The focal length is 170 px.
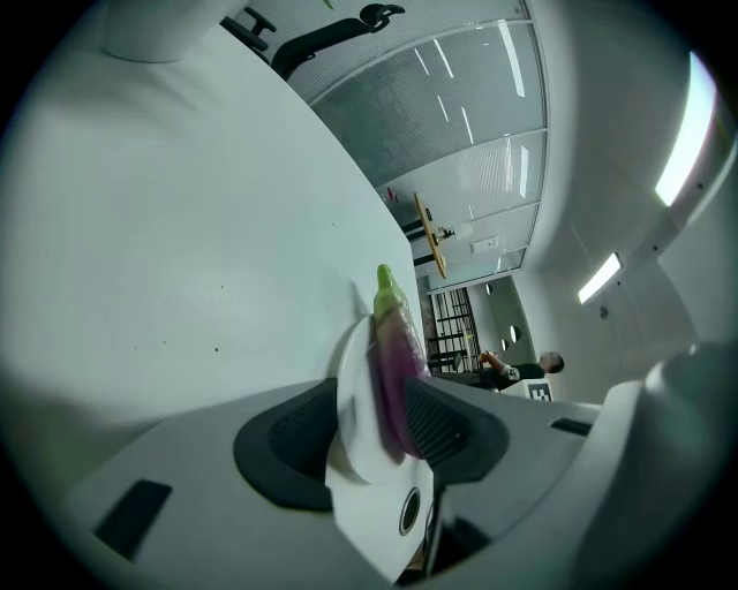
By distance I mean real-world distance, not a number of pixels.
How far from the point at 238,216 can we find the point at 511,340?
468.6 centimetres

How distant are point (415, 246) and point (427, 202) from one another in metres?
0.77

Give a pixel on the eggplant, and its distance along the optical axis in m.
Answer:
(398, 358), 0.126 m

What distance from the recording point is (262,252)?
0.09 meters

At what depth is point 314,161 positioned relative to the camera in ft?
0.48

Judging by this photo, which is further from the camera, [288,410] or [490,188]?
[490,188]

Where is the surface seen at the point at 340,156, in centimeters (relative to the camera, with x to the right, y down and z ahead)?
(-4.1, -19.2, 20.2)

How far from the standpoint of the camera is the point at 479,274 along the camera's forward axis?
3.60 meters

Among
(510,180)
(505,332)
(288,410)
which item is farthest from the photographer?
(505,332)

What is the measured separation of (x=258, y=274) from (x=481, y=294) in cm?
481.7

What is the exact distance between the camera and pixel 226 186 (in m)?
0.07

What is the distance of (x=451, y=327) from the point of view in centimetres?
395.7

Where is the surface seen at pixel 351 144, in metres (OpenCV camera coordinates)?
(-0.189, -1.452, 1.369)

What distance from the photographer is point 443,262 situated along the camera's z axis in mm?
1823

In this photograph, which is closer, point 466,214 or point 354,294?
point 354,294

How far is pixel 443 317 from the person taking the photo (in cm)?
416.4

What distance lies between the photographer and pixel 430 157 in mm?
1470

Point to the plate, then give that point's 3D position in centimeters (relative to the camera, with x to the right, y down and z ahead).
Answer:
[354,432], at (-1.1, 9.5, 10.1)

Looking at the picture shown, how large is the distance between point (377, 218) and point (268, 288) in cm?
22.3
